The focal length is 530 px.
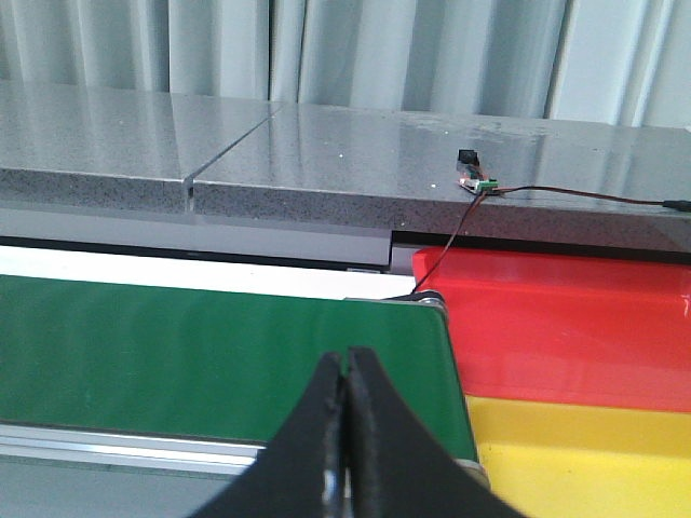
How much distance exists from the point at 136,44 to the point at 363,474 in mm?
1269

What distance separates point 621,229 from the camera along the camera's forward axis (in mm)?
556

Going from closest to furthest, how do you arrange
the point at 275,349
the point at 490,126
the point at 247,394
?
the point at 247,394, the point at 275,349, the point at 490,126

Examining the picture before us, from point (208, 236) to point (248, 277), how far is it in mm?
72

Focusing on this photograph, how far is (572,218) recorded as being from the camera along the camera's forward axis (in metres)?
0.552

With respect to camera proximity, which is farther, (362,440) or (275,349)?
(275,349)

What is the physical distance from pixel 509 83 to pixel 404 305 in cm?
92.3

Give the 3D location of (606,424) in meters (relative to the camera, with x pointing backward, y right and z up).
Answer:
(-0.359, 0.176, -0.119)

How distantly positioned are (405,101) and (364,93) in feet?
0.307

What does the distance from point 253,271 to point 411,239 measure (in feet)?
0.592

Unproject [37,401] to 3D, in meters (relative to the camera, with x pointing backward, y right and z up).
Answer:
(-0.285, -0.162, -0.083)

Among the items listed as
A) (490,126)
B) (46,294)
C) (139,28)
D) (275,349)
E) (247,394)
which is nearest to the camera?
(247,394)

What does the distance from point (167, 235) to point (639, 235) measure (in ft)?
1.672

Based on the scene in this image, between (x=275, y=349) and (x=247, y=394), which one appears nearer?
(x=247, y=394)

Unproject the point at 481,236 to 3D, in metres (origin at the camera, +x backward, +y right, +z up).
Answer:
(-0.575, 0.150, 0.010)

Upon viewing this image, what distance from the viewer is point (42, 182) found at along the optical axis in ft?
1.897

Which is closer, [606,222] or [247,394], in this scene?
[247,394]

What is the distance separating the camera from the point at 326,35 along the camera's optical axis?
1121 mm

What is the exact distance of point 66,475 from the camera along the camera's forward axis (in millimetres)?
280

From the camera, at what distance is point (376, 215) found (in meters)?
0.565

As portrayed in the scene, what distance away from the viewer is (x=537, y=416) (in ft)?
1.187

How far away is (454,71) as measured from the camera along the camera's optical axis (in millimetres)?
1159

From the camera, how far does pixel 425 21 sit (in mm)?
1118
